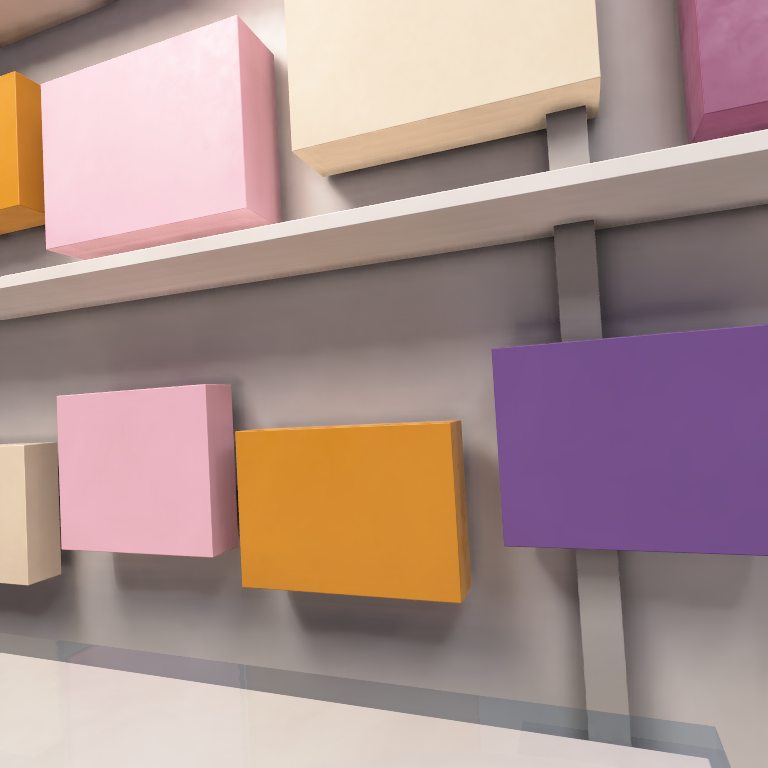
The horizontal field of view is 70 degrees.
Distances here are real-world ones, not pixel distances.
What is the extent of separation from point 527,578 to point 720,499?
0.335 meters

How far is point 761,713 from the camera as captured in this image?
0.805 meters

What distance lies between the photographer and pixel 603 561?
0.827 m

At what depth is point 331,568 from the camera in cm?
91.8

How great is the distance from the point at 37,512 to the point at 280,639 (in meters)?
0.607

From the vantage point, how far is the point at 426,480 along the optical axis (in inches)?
33.99

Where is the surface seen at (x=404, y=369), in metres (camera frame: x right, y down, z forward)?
(0.038, -0.027, 1.005)

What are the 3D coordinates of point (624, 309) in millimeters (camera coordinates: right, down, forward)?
(387, -120, 878)

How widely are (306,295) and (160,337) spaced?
369 mm

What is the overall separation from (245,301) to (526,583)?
760 millimetres

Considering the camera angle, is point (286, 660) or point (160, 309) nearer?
point (286, 660)

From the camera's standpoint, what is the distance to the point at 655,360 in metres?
0.753

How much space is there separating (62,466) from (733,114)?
132.3 centimetres

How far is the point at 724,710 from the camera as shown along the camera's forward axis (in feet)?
2.694

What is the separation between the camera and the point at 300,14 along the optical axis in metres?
0.945

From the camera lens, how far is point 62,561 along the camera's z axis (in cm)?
129.2

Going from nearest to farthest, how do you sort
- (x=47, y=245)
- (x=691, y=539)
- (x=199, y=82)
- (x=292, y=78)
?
(x=691, y=539)
(x=292, y=78)
(x=199, y=82)
(x=47, y=245)

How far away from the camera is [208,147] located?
3.325 ft

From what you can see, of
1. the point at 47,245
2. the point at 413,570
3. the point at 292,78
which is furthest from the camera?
the point at 47,245

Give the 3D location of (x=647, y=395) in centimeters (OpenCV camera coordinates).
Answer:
(36.5, 1.6, 75.6)

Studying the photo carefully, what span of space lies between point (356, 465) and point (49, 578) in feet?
3.007

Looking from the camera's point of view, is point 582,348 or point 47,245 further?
point 47,245

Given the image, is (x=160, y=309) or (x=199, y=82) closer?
(x=199, y=82)
